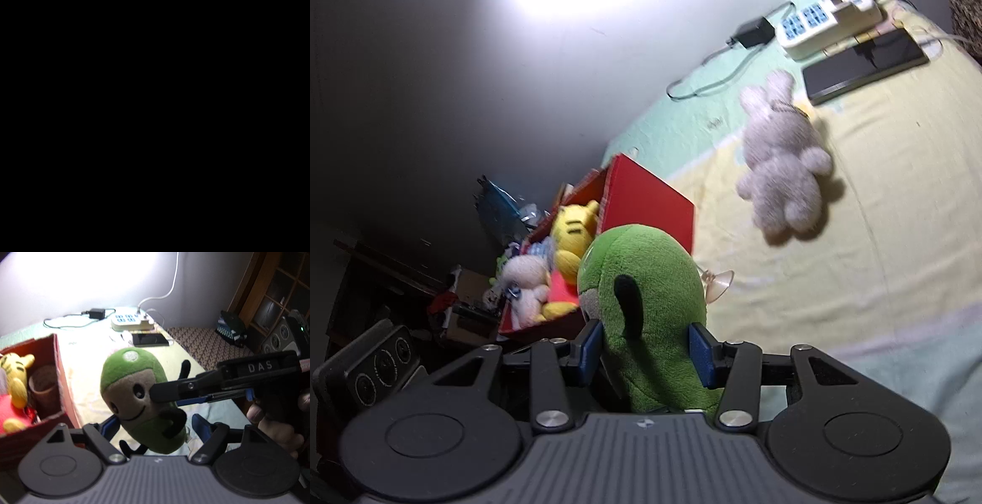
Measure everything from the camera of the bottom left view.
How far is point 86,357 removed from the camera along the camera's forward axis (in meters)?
0.37

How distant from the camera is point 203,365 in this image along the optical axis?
0.72m

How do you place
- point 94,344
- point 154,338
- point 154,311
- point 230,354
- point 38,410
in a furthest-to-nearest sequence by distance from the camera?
1. point 230,354
2. point 154,311
3. point 154,338
4. point 94,344
5. point 38,410

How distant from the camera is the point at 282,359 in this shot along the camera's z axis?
0.256 ft

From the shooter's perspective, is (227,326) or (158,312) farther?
(227,326)

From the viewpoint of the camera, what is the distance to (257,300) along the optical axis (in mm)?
964

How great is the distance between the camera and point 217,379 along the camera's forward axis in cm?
9.4

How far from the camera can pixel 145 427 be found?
0.13 meters

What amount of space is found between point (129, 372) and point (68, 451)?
8.0cm

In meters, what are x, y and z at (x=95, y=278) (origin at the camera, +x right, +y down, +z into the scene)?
(-0.283, -0.446, 0.461)

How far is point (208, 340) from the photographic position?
94.4 centimetres

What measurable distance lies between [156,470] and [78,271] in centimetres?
68.4

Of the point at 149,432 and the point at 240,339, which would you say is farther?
the point at 240,339

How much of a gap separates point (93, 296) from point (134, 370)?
622 millimetres

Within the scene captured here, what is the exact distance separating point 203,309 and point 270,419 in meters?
1.08

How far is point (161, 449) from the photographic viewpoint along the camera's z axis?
0.450ft

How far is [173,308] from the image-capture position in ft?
2.77

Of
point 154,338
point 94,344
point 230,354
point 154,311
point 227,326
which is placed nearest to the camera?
point 94,344

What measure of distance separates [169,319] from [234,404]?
0.71 metres

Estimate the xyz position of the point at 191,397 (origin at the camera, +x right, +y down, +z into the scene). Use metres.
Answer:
(0.027, 0.014, 0.119)

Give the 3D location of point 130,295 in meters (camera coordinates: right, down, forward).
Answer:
(-0.149, -0.434, 0.631)

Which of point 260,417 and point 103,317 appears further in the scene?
point 103,317

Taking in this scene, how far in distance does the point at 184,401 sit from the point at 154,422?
60 millimetres
